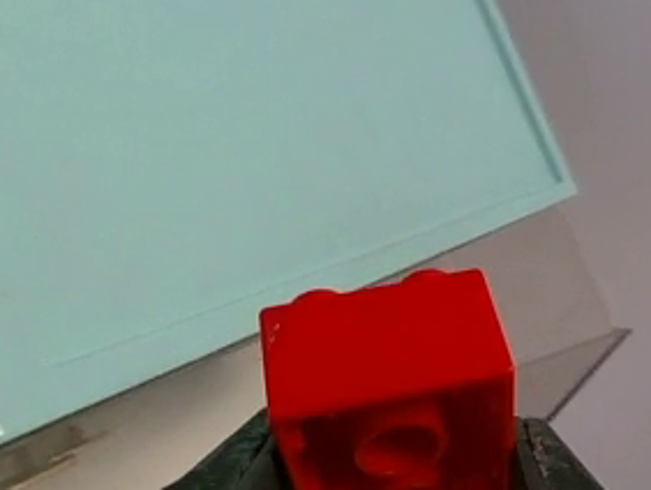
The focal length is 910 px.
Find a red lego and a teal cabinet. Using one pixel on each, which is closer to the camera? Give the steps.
Red lego: pixel (391, 428), depth ≈ 12.5 cm
Teal cabinet: pixel (135, 72), depth ≈ 19.8 cm
Compare the depths: 12.5 < 19.8
Closer: red lego
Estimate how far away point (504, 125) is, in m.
0.383
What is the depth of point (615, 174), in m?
0.539
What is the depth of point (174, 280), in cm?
18.5
